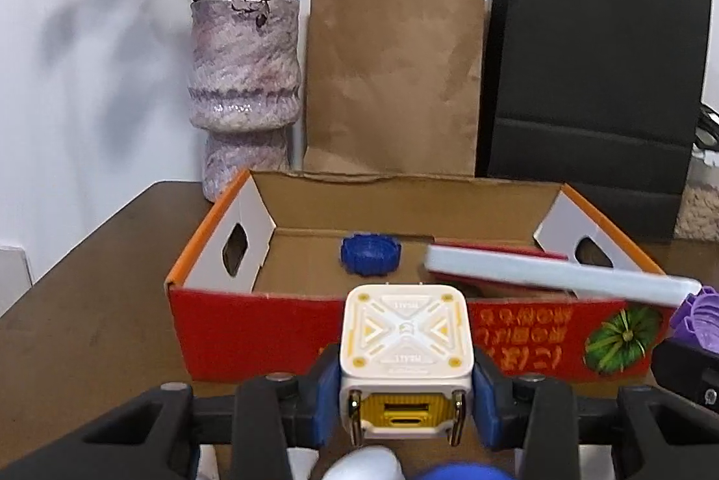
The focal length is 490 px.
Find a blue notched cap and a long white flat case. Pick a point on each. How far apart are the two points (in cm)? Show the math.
Blue notched cap: at (371, 252), depth ≈ 42.6 cm
Long white flat case: at (560, 276), depth ≈ 31.7 cm
Difference in the image plane ≈ 13.5 cm
Depth difference = 42.6 − 31.7 = 10.9 cm
Distance = √(difference in the image plane² + depth difference²) = √(13.5² + 10.9²) = 17.4 cm
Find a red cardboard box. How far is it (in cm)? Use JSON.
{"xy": [293, 343], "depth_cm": 27.2}
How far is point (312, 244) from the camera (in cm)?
46.9
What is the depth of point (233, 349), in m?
0.271
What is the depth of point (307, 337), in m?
0.270
